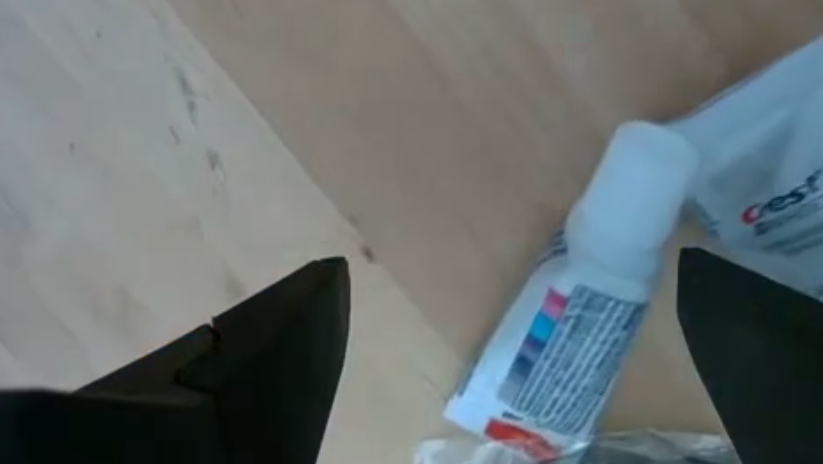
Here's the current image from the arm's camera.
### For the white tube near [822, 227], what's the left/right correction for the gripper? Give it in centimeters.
Maybe 5.1 centimeters to the right.

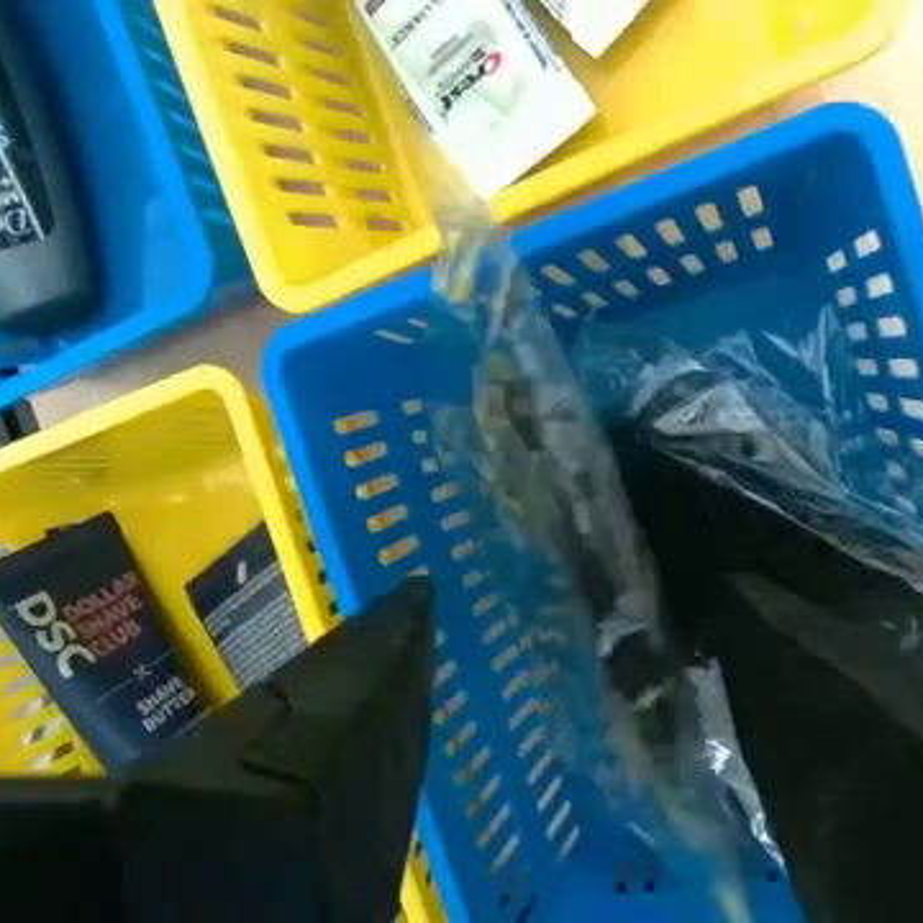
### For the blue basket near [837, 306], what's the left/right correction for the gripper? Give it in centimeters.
Maybe 5.3 centimeters to the right.

